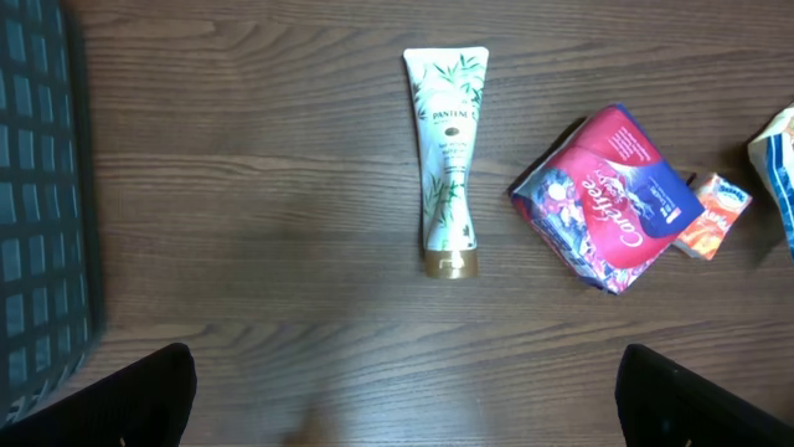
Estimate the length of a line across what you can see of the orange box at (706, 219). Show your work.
True size: about 7.6 cm
Opposite edges: (685, 251), (730, 183)
Size in the image = sqrt((730 - 685)^2 + (251 - 183)^2) = 82 px
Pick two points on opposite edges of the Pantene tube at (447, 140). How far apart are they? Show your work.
True size: about 20.8 cm
Opposite edges: (445, 49), (450, 277)
Size in the image = sqrt((450 - 445)^2 + (277 - 49)^2) = 228 px
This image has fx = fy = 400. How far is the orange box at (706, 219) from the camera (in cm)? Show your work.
Depth = focal length * true size / size in the image = 400 * 7.6 / 82 = 37.1 cm
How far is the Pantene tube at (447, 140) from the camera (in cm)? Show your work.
Depth = focal length * true size / size in the image = 400 * 20.8 / 228 = 36.5 cm
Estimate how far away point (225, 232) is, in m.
0.382
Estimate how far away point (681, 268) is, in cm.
42.2
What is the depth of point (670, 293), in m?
0.424
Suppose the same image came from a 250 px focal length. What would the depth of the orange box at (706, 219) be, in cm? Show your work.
Depth = focal length * true size / size in the image = 250 * 7.6 / 82 = 23.2 cm
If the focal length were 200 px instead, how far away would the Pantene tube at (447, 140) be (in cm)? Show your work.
Depth = focal length * true size / size in the image = 200 * 20.8 / 228 = 18.2 cm
